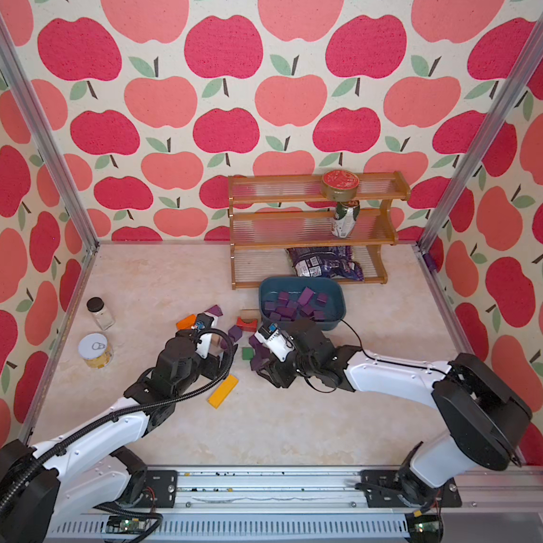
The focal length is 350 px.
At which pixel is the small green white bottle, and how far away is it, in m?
(346, 214), 0.963 m
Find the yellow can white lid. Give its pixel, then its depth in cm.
(94, 348), 91.0 cm
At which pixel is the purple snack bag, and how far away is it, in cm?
(307, 261), 108.5 cm
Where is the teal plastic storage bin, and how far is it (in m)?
(313, 303), 1.064 m
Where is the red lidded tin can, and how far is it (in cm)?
(342, 185), 90.4 cm
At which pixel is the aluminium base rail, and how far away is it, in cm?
(183, 507), 73.9 cm
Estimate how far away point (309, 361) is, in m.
0.699
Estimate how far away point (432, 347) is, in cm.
97.4
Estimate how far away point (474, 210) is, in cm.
100.7
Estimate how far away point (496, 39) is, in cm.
79.5
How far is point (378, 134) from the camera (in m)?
0.984
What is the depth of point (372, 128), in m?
0.966
